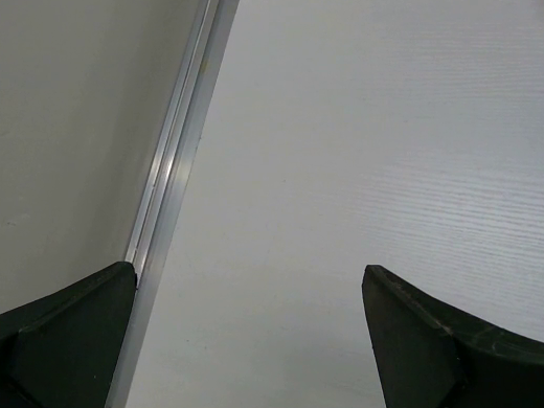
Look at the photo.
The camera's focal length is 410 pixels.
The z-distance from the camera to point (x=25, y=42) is 0.323 m.
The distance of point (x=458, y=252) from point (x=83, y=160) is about 0.338 m.
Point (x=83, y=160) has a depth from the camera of 0.389 m.
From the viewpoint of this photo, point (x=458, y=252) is 0.299 m away.
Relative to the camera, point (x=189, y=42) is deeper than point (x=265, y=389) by 0.165 m.
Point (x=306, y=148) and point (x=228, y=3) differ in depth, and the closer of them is point (x=306, y=148).
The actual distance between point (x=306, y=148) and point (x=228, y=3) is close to 0.213 m.
